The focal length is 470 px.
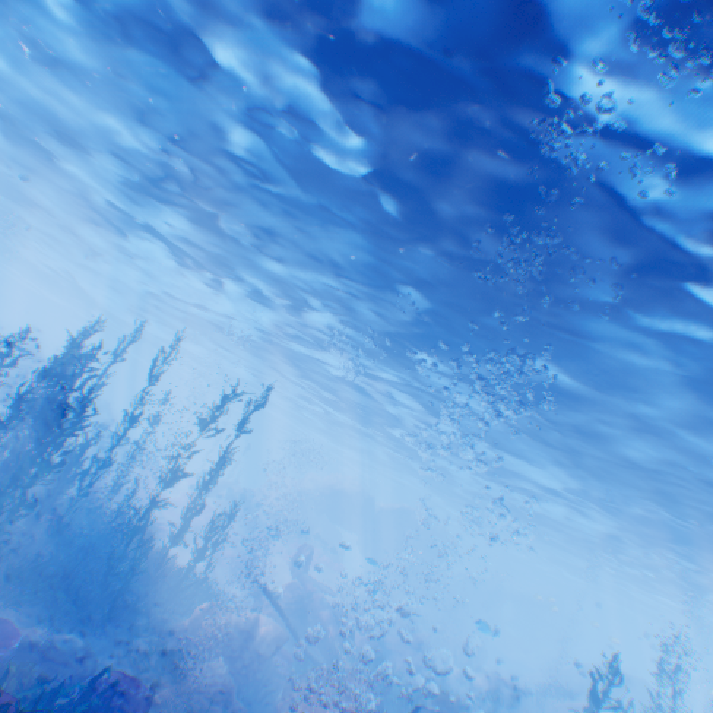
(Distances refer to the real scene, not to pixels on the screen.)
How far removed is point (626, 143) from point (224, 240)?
47.3 ft

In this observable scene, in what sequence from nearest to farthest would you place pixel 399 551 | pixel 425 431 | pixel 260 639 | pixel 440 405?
1. pixel 260 639
2. pixel 440 405
3. pixel 425 431
4. pixel 399 551

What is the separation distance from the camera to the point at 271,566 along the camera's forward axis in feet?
101

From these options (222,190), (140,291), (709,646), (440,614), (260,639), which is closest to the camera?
(260,639)

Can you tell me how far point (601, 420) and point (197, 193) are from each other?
1584 centimetres

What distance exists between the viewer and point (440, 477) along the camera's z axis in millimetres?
40192

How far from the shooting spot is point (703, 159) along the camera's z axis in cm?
729

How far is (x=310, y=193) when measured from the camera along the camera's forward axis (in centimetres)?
1300

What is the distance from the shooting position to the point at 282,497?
38195 mm

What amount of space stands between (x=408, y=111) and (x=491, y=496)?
33.2m

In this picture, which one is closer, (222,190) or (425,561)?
(222,190)

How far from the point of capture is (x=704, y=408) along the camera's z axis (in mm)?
12644

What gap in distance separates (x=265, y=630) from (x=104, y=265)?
27.4 meters

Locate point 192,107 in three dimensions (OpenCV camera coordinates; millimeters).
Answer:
(-4180, -6255, 12270)

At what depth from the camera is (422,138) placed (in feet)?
31.2

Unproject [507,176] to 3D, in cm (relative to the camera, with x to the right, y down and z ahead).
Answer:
(289, -343, 930)

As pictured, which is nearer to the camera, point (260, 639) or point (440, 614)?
point (260, 639)

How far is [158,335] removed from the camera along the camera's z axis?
4722cm

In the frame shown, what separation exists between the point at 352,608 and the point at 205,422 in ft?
72.3

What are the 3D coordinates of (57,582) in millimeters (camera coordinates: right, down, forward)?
(-8119, 6150, 12167)

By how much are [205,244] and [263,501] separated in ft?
81.0

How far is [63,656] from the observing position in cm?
993

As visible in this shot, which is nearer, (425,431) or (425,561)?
(425,431)
